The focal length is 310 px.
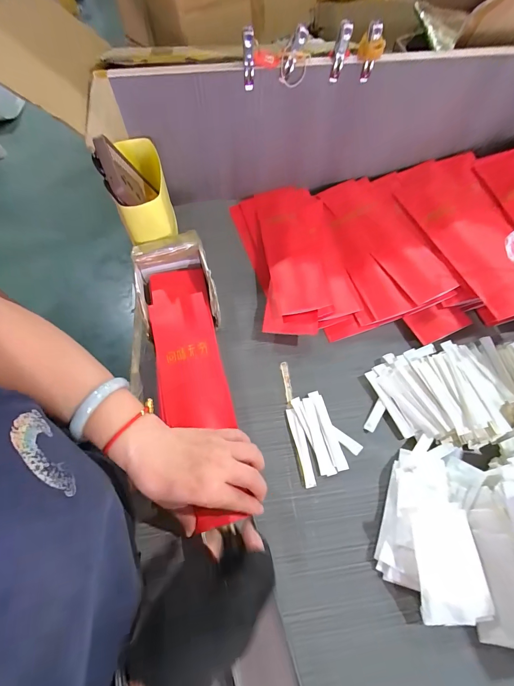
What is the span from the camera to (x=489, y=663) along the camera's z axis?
291 mm

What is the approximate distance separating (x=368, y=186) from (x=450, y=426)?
41.0cm

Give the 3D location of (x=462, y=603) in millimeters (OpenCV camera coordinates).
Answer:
(194, 246, 296)

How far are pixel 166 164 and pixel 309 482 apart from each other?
59.4 centimetres

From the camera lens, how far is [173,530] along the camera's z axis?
0.343 m

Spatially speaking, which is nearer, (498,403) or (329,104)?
(498,403)

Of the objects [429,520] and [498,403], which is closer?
[429,520]

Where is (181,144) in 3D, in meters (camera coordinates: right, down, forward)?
(-0.132, -0.347, 0.548)

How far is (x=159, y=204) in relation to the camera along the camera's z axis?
415 millimetres

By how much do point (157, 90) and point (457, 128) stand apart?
47.7cm

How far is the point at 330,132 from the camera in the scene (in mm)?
524

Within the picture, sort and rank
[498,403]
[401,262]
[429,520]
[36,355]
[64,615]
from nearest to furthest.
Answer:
[64,615], [36,355], [429,520], [498,403], [401,262]

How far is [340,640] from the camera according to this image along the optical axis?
30.0cm

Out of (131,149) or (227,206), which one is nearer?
(131,149)

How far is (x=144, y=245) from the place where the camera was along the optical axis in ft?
1.492

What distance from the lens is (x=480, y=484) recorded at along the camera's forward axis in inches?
13.12

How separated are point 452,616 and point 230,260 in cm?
51.9

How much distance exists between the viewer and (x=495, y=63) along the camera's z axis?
43.8 centimetres

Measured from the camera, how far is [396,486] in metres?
0.350

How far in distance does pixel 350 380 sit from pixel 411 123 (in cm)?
43.6

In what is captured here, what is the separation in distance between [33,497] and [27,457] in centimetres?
2.3

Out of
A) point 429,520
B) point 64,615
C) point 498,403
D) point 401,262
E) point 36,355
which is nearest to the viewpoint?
point 64,615

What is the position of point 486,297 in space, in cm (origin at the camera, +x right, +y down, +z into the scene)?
(31.0, -6.1, 42.4)
